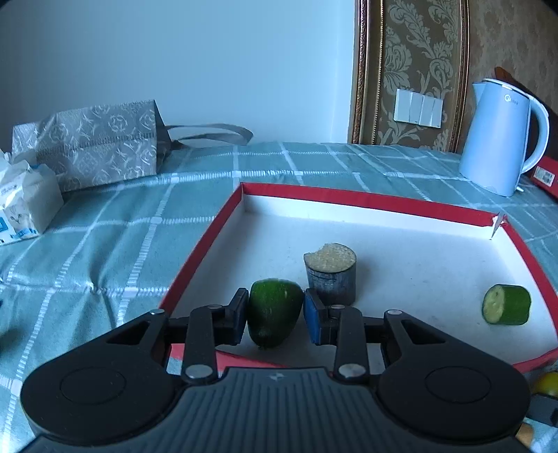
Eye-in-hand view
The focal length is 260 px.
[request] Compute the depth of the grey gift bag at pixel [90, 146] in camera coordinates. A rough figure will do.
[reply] About 32 cm.
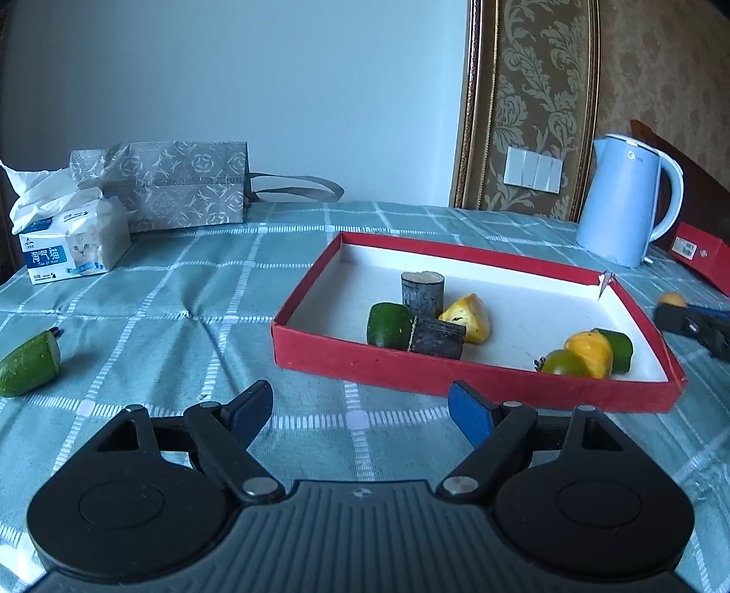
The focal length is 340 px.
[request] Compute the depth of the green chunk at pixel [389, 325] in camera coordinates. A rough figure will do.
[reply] About 22 cm.
